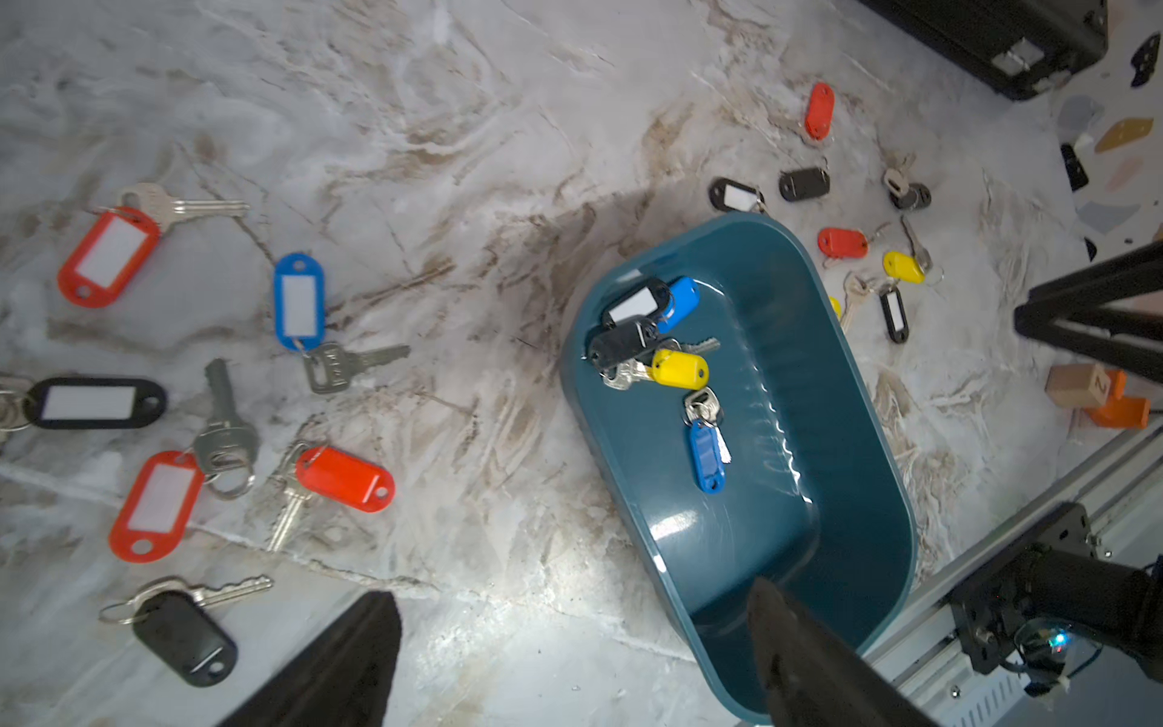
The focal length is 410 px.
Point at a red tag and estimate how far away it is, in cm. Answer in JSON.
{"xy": [147, 531], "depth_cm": 17.1}
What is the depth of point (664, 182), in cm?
28.9
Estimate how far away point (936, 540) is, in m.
0.35
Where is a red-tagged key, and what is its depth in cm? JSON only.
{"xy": [337, 475], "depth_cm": 21.0}
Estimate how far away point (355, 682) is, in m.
0.08
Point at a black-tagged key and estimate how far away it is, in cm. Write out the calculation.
Location: (175, 627)
Endpoints: (147, 600), (225, 678)
Apparent size = √((225 - 147)² + (678 - 600)²) = 110 px
True size ≈ 4.9 cm
Depth = focal length · true size / apparent size = 410 · 4.9 / 110 = 18.3 cm
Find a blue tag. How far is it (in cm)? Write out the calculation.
Location: (300, 316)
Endpoints: (298, 253), (300, 344)
Apparent size = √((300 - 298)² + (344 - 253)²) = 91 px
True size ≈ 4.5 cm
Depth = focal length · true size / apparent size = 410 · 4.5 / 91 = 20.3 cm
